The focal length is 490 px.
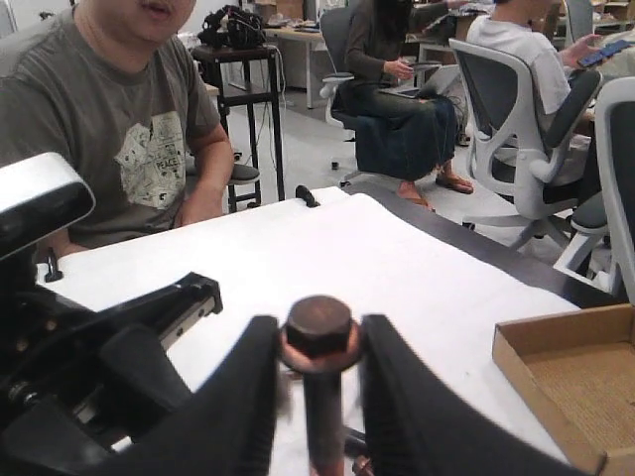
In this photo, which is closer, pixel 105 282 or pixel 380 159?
pixel 105 282

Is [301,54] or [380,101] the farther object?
[301,54]

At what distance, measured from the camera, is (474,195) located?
2751 mm

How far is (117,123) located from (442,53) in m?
3.234

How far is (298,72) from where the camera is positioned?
4684mm

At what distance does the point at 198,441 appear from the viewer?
0.067 meters

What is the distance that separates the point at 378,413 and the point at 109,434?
164mm

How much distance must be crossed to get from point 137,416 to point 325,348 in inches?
5.14

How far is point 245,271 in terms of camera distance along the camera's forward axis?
0.651 m

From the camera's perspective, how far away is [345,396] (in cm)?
45.0

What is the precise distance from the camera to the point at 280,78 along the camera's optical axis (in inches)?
91.59

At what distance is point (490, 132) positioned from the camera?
1.760 metres

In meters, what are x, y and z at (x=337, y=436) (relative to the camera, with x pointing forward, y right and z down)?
(0.128, 0.005, 0.058)

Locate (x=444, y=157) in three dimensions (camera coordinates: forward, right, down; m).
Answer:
(2.533, 0.661, -0.310)

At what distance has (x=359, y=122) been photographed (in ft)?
8.174

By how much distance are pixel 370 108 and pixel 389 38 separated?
363 mm

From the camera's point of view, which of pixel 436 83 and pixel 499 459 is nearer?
pixel 499 459

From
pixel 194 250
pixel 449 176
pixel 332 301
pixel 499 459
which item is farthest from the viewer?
pixel 449 176

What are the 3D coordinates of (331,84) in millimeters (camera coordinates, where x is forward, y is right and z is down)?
(2634, 75, -715)

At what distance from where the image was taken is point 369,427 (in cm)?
10.3

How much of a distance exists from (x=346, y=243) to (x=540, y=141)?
1067 mm

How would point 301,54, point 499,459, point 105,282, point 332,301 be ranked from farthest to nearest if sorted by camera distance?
point 301,54 → point 105,282 → point 332,301 → point 499,459

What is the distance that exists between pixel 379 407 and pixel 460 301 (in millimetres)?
516
